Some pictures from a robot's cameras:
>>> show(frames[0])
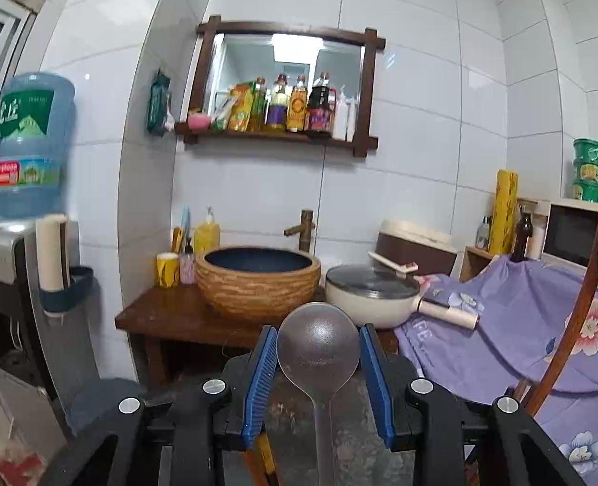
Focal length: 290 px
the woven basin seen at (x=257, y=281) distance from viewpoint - 72 cm
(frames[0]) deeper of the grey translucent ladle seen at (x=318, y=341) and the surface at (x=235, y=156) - the surface at (x=235, y=156)
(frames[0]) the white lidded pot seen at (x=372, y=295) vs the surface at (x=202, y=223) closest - the white lidded pot seen at (x=372, y=295)
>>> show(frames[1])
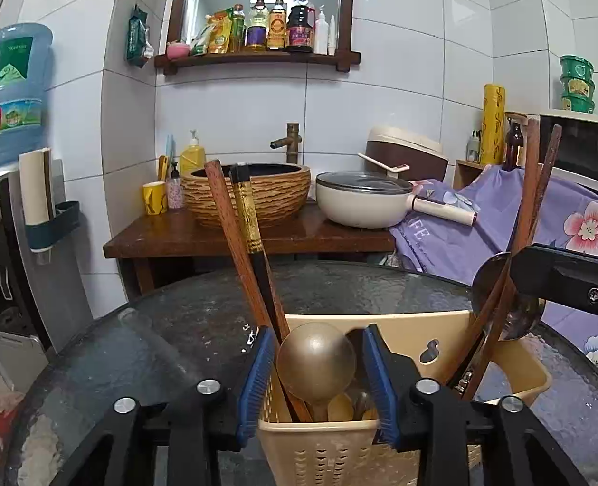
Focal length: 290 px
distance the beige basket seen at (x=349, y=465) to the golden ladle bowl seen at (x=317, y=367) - 5 cm
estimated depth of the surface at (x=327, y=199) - 77 cm
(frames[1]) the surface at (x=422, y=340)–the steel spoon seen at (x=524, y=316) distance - 6 cm
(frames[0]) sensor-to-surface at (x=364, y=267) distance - 92 cm
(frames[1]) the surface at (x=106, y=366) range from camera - 29 cm
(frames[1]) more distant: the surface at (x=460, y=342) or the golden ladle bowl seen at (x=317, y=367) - the surface at (x=460, y=342)
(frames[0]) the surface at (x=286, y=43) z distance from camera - 100 cm
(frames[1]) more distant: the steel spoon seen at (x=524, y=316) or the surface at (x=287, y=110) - the surface at (x=287, y=110)
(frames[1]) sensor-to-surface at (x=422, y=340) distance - 16 cm
